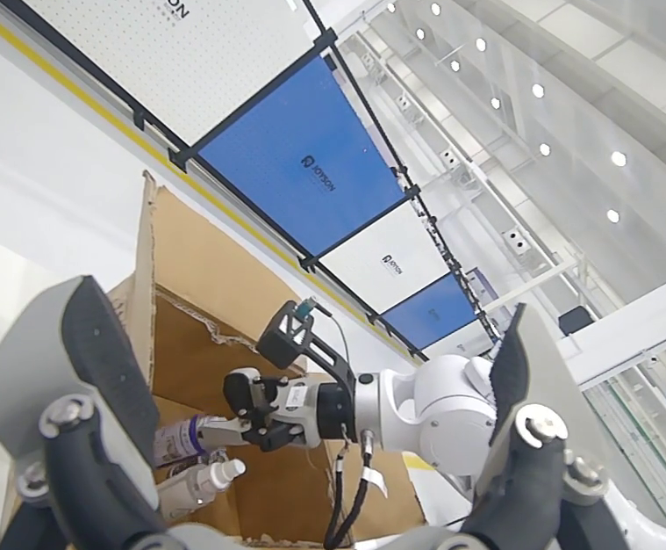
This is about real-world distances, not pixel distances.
direct distance the spot at 10,423–the spot at 269,105:
9 feet.
the spot at 269,105 distance from lens:
8 feet.
the spot at 658,177 z-depth:
16 feet.
which nearer the spot at 221,216 or the spot at 177,251:
The spot at 177,251.
the spot at 177,251–the spot at 658,177 distance:
19 feet.
farther item, the spot at 367,430 vs the spot at 10,423:
The spot at 367,430.
the spot at 70,107 observed depth:
6 feet.
the spot at 221,216 to the spot at 70,107 dist:
3 feet.
